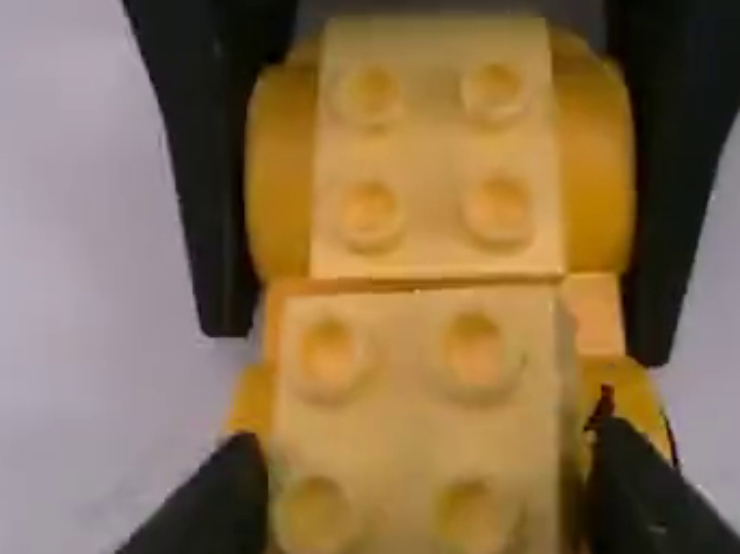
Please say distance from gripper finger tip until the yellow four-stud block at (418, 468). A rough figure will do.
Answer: My estimate: 1 cm.
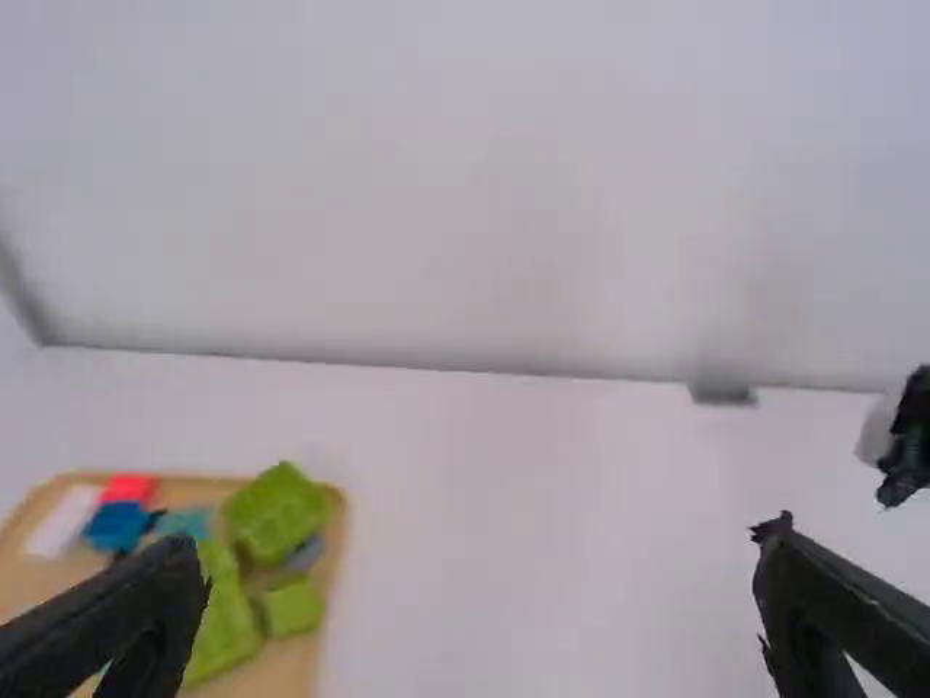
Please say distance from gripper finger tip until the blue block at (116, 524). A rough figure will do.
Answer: My estimate: 44 cm.
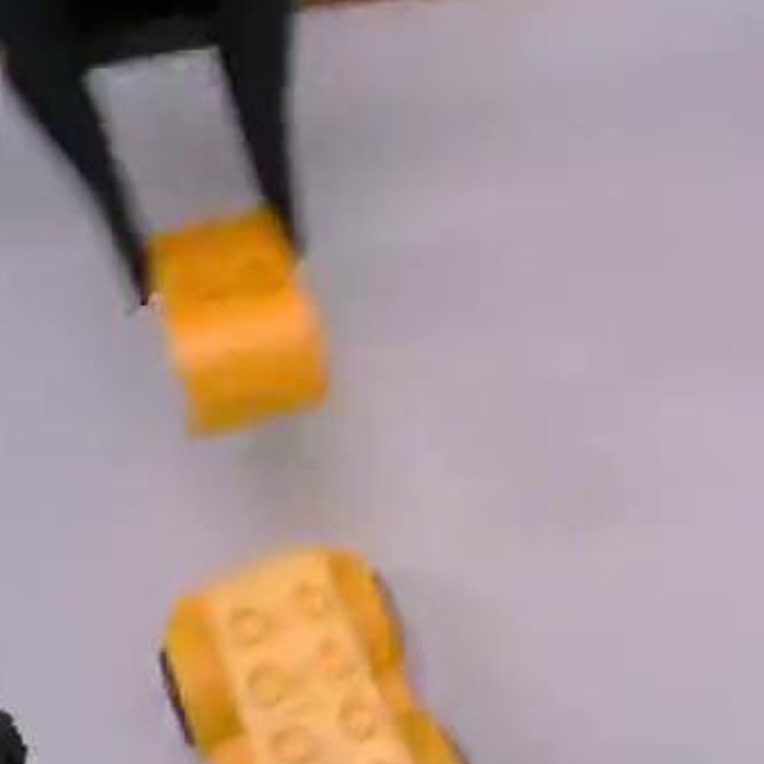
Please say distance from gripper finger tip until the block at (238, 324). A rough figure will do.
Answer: My estimate: 12 cm.
